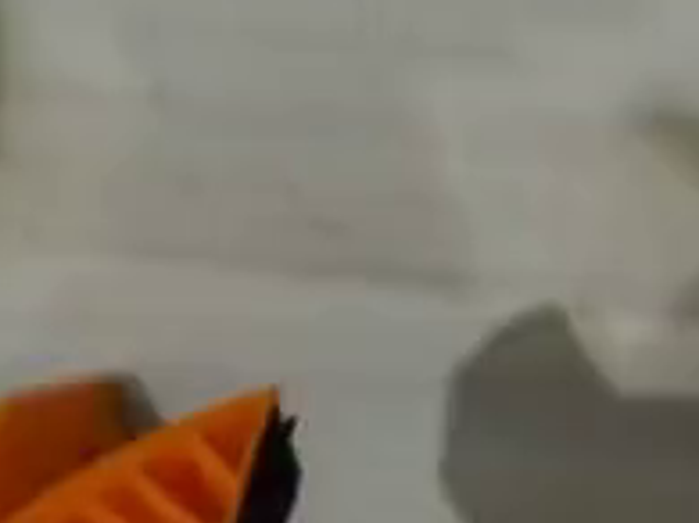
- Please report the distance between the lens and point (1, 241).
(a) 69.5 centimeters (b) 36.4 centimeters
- b
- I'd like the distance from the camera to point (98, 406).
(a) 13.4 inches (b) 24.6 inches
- a
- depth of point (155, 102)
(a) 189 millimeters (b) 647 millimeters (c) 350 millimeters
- c
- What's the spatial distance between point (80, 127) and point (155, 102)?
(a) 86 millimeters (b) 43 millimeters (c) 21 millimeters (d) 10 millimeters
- c
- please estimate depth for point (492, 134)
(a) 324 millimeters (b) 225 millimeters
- a
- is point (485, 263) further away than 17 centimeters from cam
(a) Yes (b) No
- a
